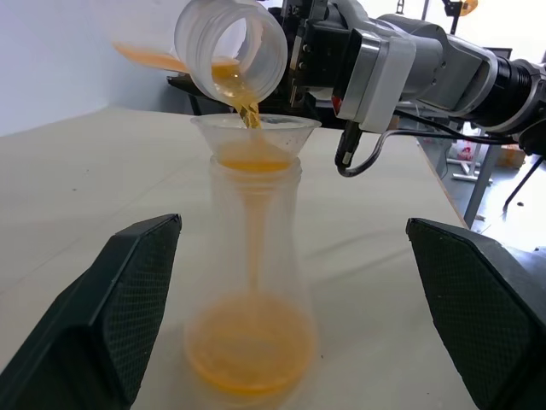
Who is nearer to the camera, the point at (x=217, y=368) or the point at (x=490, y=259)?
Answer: The point at (x=490, y=259)
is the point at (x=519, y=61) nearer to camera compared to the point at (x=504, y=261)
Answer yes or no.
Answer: No
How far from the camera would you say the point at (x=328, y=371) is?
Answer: Approximately 7.9 inches
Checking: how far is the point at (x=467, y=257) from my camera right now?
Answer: Approximately 2.9 inches
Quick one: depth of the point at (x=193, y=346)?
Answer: Approximately 7.9 inches
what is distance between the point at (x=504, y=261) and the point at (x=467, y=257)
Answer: Approximately 0.3 inches
